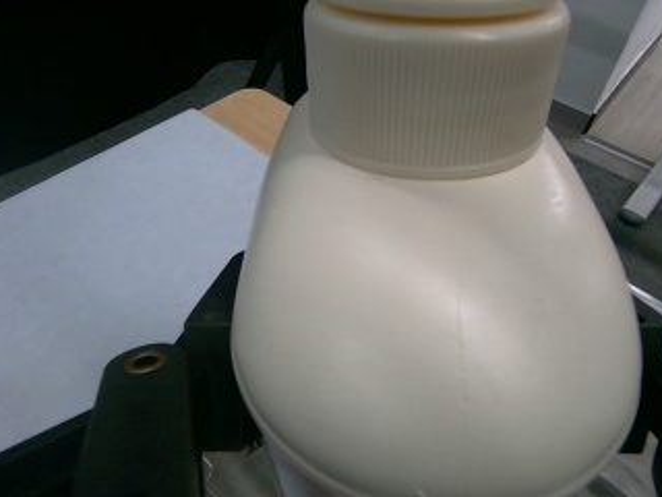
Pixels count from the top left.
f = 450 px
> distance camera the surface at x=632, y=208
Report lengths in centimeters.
Approximately 117.9 centimeters
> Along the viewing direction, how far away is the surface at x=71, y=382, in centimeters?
Approximately 28.3 centimeters
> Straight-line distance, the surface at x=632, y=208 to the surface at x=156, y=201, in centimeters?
Approximately 126.3 centimeters
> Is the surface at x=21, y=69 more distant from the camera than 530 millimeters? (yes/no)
Yes
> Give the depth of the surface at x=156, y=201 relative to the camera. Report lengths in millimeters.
Approximately 379 millimeters
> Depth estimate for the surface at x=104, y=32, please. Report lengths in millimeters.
Approximately 1247 millimeters
